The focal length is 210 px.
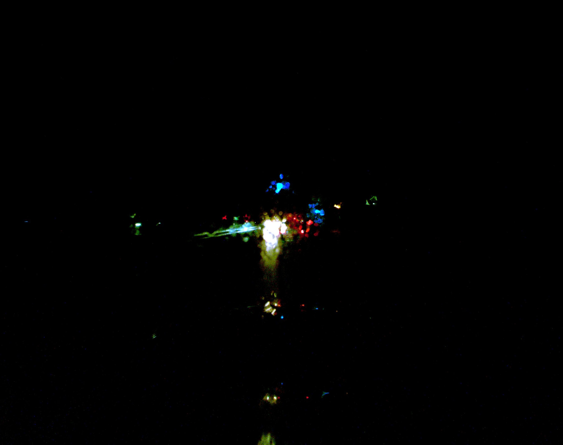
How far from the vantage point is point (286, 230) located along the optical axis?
12585mm

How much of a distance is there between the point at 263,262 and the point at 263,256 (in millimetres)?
1306

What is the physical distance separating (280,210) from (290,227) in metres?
1.18

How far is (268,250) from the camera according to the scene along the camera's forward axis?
1115 cm

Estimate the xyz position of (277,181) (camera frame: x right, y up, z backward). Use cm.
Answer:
(-91, 428, -2286)

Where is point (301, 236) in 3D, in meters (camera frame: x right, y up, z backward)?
(0.93, -0.88, -12.56)

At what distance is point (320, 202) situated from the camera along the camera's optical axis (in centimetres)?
2300

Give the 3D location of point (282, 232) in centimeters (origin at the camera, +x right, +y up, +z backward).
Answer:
(-20, -65, -1262)

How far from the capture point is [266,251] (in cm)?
1085

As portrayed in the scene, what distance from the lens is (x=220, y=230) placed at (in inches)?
1810

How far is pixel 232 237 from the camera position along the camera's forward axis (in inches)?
1831

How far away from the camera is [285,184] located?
23.1 metres

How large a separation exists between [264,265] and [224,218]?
4072cm

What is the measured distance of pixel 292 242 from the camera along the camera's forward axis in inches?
494

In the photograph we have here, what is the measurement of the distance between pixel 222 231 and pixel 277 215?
118 ft

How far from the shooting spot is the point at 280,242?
12649mm
